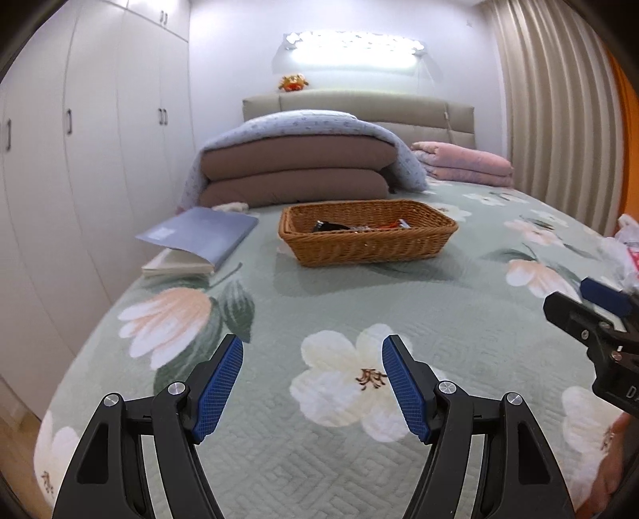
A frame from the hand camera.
Which is the more distant of the pink blanket at (464, 164) and the blue blanket at (299, 124)?
the pink blanket
Which is the more distant of the brown wicker basket at (368, 244) and the blue-grey book at (199, 232)?
the blue-grey book
Which is the more distant of the point at (441, 178) and the point at (225, 88)?
the point at (225, 88)
